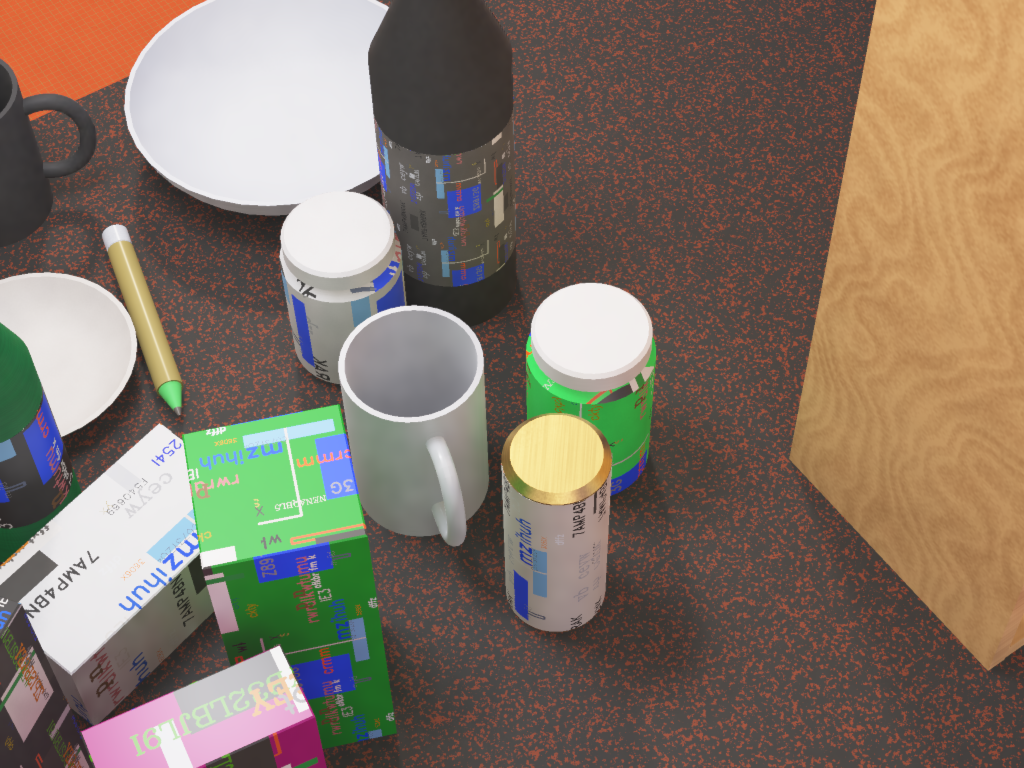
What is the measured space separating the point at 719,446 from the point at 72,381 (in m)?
0.375

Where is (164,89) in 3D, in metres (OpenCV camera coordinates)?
(-0.222, -0.188, 1.192)

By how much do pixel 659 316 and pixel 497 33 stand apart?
0.225 m

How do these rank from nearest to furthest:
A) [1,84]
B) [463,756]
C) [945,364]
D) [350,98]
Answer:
[945,364] → [463,756] → [1,84] → [350,98]

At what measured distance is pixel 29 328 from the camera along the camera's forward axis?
1107 millimetres

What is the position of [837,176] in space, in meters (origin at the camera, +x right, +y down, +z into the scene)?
(0.205, -0.130, 1.174)

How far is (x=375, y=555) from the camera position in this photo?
3.338 ft

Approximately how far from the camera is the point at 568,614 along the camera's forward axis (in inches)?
38.15

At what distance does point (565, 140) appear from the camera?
119.6 cm

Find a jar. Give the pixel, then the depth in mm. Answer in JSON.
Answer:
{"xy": [596, 369], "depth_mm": 944}

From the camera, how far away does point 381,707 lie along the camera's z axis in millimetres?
928

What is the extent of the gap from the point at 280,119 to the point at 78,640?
1.362ft

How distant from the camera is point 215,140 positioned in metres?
1.194

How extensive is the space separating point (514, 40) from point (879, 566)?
452 mm

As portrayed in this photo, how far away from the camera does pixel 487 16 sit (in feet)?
3.133

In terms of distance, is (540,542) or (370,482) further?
(370,482)

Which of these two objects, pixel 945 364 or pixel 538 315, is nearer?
pixel 945 364

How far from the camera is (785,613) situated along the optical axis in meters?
0.993
